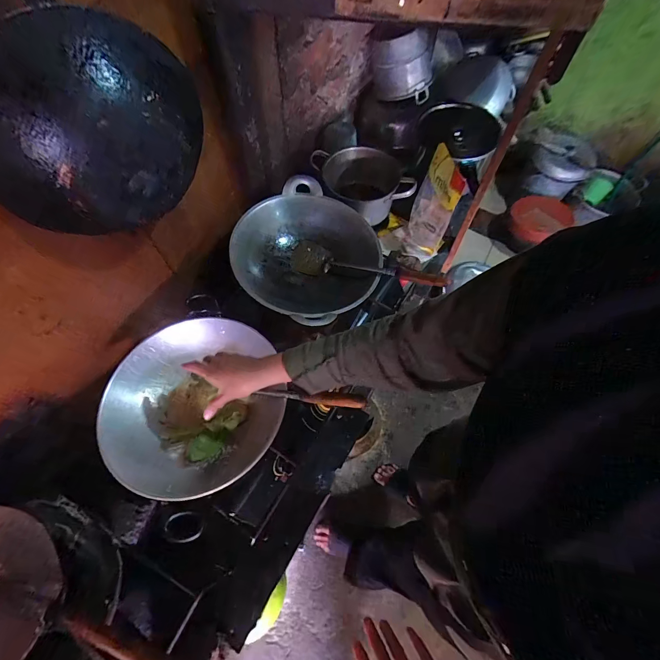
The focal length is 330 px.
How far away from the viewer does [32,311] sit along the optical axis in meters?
0.554

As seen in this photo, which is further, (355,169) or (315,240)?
(355,169)

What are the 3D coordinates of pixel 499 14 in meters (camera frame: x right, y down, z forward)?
(0.249, -0.466, 0.485)

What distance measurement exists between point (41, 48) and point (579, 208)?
2.200 m

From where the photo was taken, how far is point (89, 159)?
409 millimetres

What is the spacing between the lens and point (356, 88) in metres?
1.145

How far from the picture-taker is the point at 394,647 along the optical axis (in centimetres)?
39.1

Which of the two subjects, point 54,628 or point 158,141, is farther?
point 54,628

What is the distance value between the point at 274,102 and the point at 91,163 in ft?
2.010

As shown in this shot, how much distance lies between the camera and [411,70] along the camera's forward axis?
1075 millimetres

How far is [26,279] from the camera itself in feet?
1.701

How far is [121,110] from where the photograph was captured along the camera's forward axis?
39.9 cm

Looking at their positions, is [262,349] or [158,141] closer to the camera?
[158,141]

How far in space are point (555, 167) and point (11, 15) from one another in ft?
6.650

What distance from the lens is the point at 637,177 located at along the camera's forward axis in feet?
5.570

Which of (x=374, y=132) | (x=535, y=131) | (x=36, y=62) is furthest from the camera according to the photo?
(x=535, y=131)

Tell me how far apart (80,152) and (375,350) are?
1.442 feet

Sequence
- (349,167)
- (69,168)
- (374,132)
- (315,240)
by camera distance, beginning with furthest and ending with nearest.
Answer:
(374,132) → (349,167) → (315,240) → (69,168)

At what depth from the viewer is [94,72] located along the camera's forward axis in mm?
374

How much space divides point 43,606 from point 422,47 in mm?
1585

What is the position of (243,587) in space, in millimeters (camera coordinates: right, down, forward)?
(-183, 546, 696)

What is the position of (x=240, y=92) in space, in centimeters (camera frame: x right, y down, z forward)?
(-18.7, -49.4, 68.4)

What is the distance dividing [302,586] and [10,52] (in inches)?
58.72
